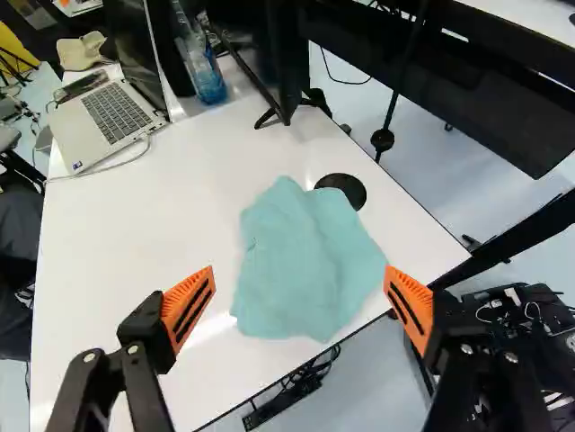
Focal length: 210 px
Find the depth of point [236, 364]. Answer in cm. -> 24.4 cm
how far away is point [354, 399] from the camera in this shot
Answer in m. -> 0.828 m
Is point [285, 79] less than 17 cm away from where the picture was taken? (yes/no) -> No
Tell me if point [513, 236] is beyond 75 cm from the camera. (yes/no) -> No
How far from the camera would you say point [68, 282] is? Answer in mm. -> 314 mm
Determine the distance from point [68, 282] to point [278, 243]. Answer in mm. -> 327 mm
